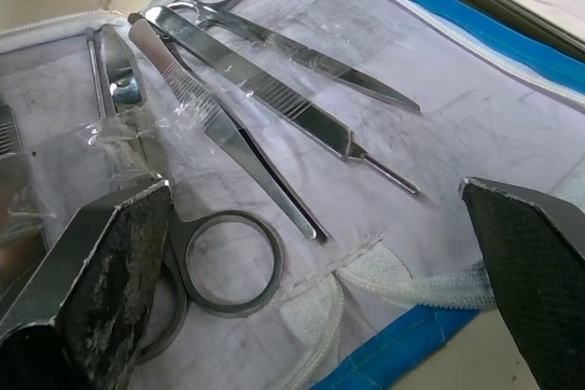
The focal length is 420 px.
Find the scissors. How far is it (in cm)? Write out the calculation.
Pixel: (183, 234)
Opposite edges: (170, 282), (266, 303)
Size in the image = √((266 − 170)² + (303 − 282)²) = 98 px
True size ≈ 2.2 cm
Distance = focal length × true size / size in the image = 420 × 2.2 / 98 = 9.4 cm
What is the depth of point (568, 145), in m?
0.105
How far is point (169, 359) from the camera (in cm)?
8.5
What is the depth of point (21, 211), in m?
0.107
